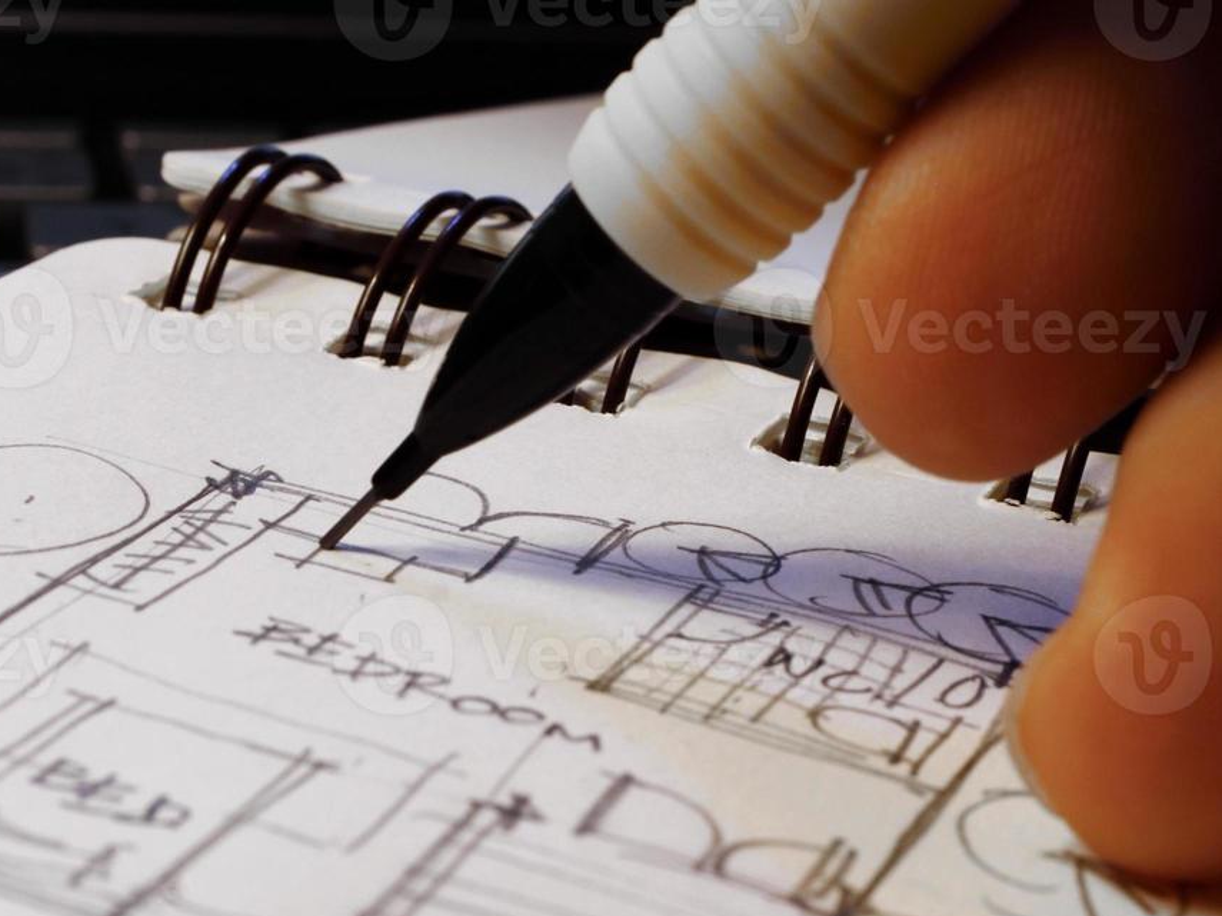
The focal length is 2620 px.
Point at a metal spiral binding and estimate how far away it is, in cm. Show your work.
Location: (433, 260)
Edge pixels: (197, 210), (1084, 475)
Size in the image = sqrt((1084 - 197)^2 + (475 - 210)^2) = 926 px
True size ≈ 6.2 cm
Distance from the camera = focal length * true size / size in the image = 2620 * 6.2 / 926 = 17.5 cm
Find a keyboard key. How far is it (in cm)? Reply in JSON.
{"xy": [0, 173], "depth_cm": 22.6}
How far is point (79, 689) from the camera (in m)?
0.134
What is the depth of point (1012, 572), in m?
0.152
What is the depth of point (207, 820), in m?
0.126
